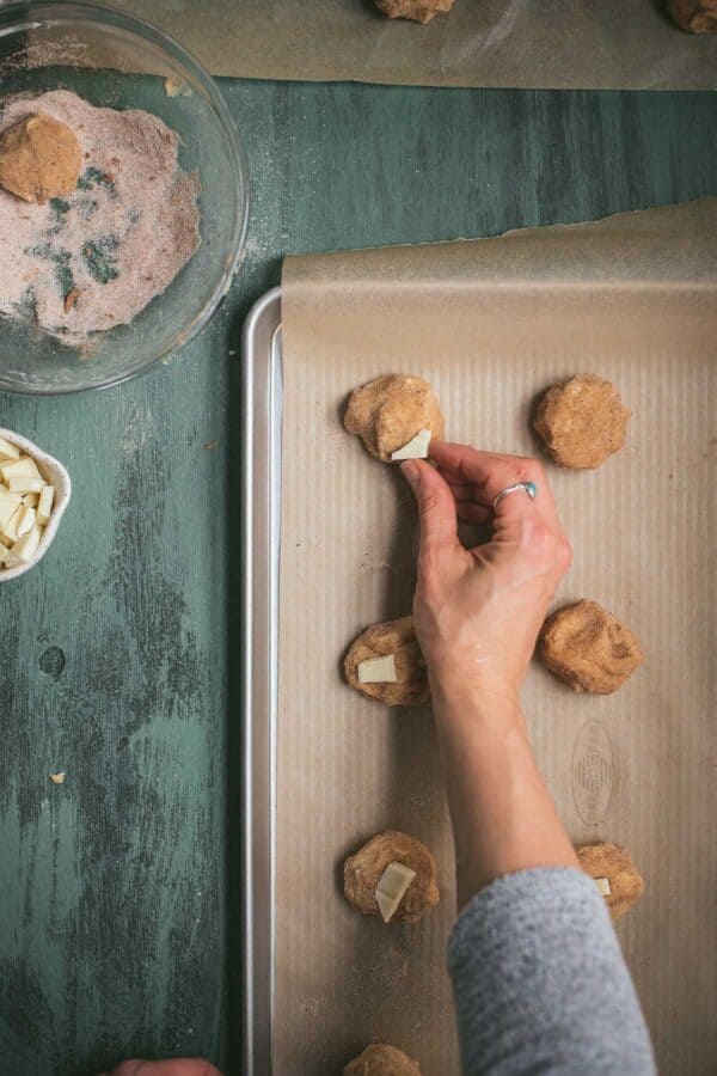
**Question:** Work out how far the cookie dough ball at x=589, y=648 is from the camera's viewpoint.
**Answer:** approximately 68.3 centimeters

**Question:** I'd like the distance from the camera to the spot at x=666, y=591.
**Answer:** approximately 70.4 centimeters

**Question:** Compute the depth of the white chocolate chunk at x=393, y=888 in camera coordinates.
**Answer:** approximately 67.8 centimeters

**Question:** What depth does the camera see the spot at x=596, y=316 at?
**Answer:** approximately 69.3 centimeters

**Question:** The spot at x=56, y=40 is how far from the camera?
**Answer:** approximately 68.3 centimeters

**Question:** Not the pixel distance, the real one: how far is the spot at x=596, y=316 from the cookie dough ball at x=589, y=648?
**Answer:** approximately 17.0 centimeters

